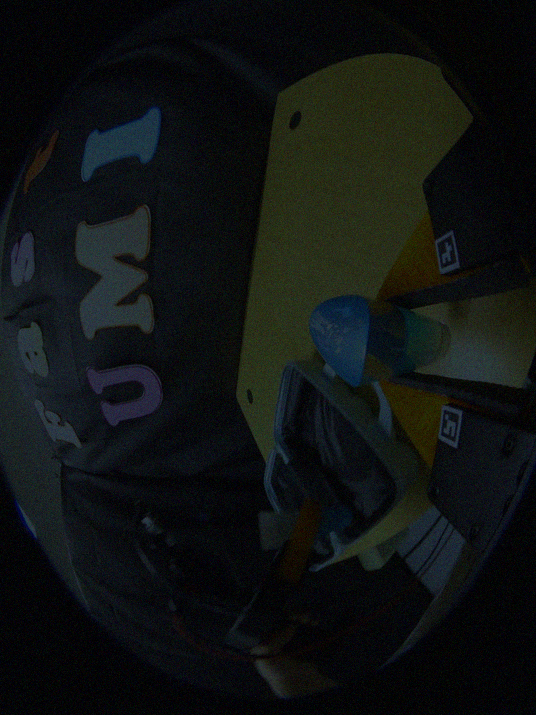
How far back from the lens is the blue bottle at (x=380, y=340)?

0.092 m

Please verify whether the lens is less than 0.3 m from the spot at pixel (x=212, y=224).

no

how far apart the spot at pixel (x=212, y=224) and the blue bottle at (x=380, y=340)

0.678 m

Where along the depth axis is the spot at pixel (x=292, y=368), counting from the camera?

0.448 m

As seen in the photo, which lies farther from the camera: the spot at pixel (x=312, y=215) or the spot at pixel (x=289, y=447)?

the spot at pixel (x=289, y=447)

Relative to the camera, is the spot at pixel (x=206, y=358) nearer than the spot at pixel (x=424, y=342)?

no

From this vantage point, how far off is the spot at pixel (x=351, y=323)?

0.096 m

